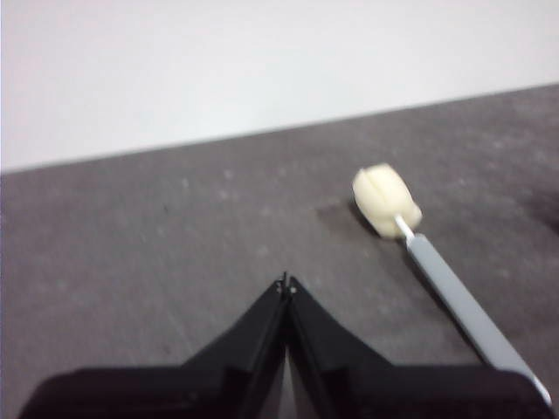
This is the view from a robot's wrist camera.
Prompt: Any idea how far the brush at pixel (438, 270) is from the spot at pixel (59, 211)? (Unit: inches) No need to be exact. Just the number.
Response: 18

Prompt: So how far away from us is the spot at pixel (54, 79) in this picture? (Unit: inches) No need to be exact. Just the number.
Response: 25

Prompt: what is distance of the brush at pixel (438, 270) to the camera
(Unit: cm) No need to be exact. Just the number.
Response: 32

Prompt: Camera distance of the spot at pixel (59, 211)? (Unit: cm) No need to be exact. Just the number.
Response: 51

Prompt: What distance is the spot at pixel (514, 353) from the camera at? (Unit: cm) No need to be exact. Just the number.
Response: 25

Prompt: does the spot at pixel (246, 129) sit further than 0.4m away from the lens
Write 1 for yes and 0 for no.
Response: 1

